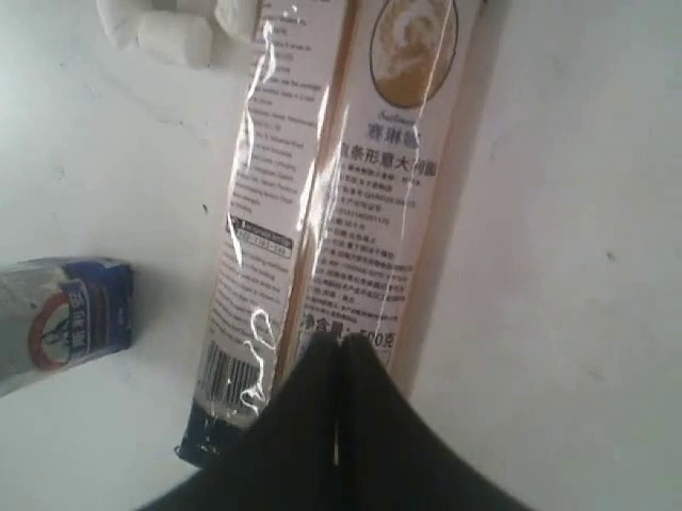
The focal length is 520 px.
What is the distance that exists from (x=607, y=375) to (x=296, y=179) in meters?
0.142

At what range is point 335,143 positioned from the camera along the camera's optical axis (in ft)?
0.664

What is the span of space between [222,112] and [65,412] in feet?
0.660

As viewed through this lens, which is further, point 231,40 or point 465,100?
point 231,40

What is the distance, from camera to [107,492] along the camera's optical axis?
0.993 feet

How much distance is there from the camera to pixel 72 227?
11.60 inches

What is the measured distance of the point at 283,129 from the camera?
0.701 feet

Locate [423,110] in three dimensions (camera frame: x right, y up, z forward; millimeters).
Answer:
(31, 46, 194)

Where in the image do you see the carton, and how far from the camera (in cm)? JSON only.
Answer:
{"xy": [64, 320], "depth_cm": 23.8}

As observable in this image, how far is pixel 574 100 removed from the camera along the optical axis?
0.646ft

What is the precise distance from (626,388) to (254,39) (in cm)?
20.3

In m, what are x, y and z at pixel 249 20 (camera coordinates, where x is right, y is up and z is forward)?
(-0.038, 0.090, 0.222)

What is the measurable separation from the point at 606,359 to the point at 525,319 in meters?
0.032

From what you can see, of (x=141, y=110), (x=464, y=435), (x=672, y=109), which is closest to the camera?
(x=672, y=109)

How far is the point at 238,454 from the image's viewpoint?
0.070 m

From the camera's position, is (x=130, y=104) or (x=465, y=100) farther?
(x=130, y=104)

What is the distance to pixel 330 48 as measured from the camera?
0.200m

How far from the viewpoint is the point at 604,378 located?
20.3cm
